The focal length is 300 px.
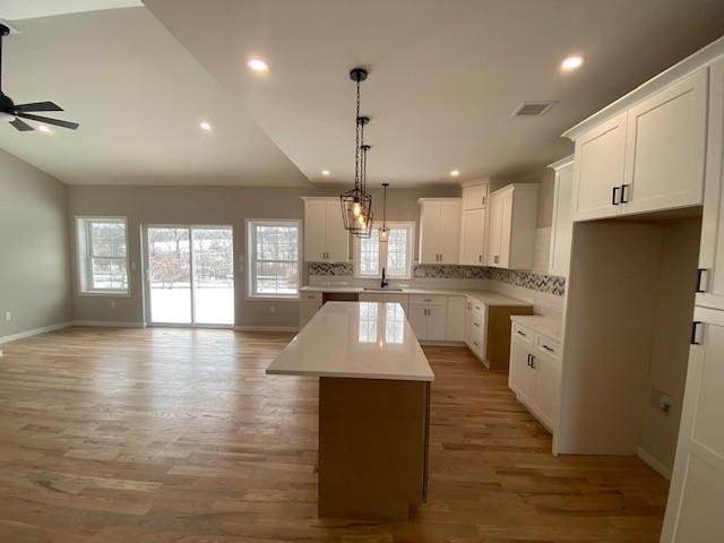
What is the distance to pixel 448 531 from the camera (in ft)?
5.49

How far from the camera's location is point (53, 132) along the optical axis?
14.3 feet

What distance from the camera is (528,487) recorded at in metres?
2.00

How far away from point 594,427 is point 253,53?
138 inches

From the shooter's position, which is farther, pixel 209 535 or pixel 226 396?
pixel 226 396

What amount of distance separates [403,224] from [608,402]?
3.78 meters

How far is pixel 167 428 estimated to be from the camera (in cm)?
257

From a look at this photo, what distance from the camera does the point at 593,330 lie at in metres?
2.24

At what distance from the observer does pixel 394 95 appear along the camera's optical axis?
2.21m

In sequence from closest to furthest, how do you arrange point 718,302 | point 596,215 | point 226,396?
point 718,302 < point 596,215 < point 226,396

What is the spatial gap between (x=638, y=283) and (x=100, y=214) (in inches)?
313

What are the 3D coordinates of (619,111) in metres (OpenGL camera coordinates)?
(1.53, 0.95, -1.80)

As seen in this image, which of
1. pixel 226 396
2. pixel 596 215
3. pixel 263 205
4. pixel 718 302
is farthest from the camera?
pixel 263 205

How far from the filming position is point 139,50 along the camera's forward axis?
2.80m

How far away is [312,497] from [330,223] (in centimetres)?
395

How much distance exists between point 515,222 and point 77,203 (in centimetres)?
768

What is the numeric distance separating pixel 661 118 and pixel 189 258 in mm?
6516

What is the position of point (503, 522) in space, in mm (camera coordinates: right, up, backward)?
(812, -1433, -1735)

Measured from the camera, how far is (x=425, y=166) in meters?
4.06

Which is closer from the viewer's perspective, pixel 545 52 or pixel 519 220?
pixel 545 52

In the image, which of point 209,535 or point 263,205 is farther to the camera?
point 263,205

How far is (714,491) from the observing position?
1.23 m

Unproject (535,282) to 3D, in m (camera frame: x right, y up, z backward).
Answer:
(2.24, -0.14, -3.91)
